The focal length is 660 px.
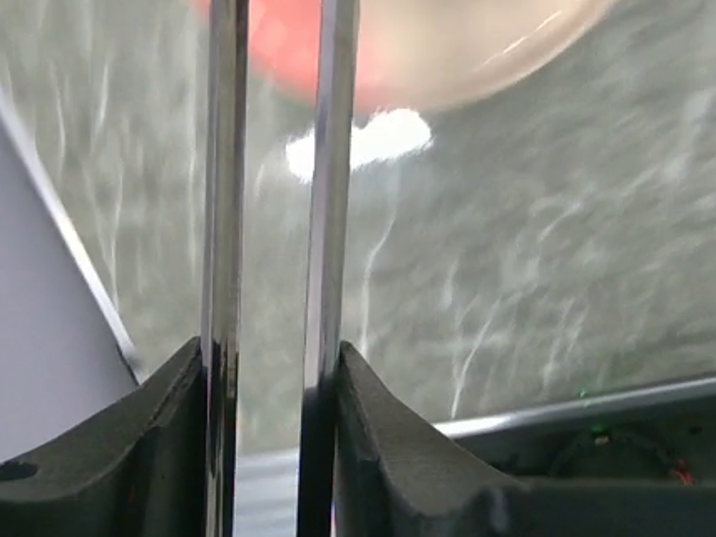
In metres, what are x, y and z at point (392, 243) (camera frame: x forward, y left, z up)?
(0.349, -0.017, 0.013)

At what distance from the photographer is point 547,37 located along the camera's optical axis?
288mm

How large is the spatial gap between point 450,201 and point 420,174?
0.069 feet

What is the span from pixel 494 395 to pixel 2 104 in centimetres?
31.6

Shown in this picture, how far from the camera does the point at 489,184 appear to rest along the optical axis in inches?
13.09

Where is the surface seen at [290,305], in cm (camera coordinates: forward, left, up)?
(37.0, 3.9, -2.1)

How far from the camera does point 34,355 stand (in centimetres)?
34.7

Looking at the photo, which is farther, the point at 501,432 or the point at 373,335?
the point at 501,432

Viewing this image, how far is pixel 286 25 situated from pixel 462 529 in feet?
0.93

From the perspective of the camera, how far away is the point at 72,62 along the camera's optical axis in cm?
31.1

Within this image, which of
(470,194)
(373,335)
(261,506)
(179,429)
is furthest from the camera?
(261,506)

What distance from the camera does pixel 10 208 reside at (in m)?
0.34

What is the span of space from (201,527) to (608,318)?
303 millimetres

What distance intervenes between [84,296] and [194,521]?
0.31 m

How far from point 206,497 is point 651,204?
28.8 centimetres

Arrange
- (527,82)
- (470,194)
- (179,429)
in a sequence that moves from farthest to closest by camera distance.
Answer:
(470,194), (527,82), (179,429)

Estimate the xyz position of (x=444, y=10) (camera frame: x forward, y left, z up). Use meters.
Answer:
(0.288, -0.037, 0.112)

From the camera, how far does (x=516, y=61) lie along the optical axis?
11.51 inches

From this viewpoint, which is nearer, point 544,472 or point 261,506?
point 544,472

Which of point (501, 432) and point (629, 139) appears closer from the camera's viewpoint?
point (629, 139)

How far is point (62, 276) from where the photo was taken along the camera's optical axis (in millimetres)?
371

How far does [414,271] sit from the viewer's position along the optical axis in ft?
1.17

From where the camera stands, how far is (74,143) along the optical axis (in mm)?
330
